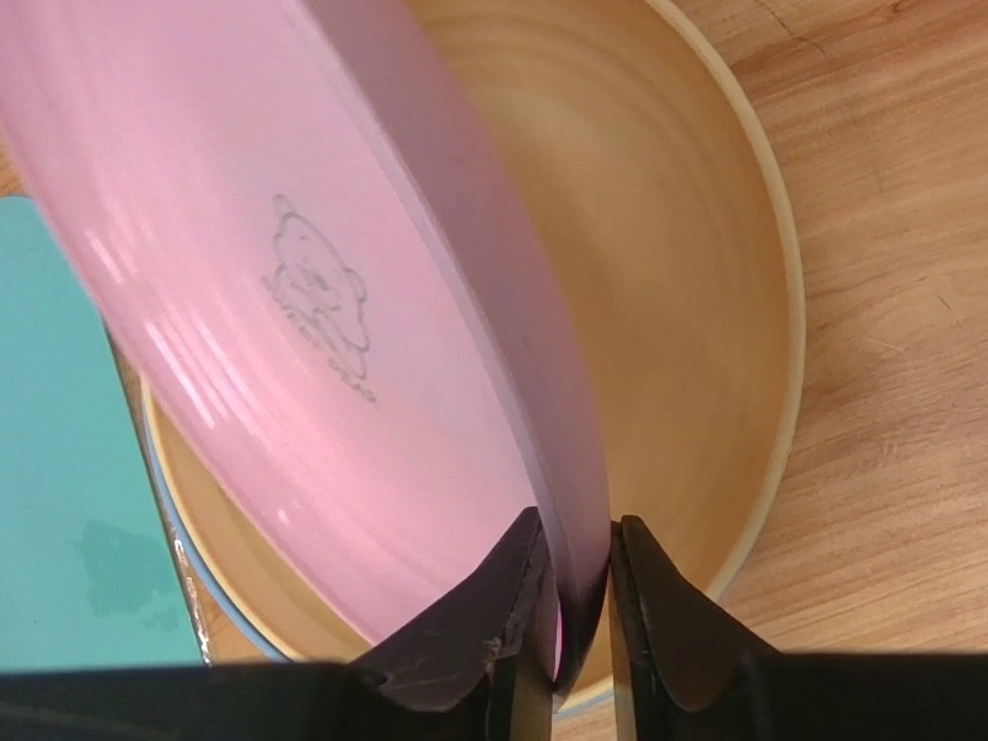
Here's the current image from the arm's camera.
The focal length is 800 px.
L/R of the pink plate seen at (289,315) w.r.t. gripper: Left.
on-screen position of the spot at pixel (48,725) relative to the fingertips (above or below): Below.
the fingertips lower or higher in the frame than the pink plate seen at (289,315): Lower.
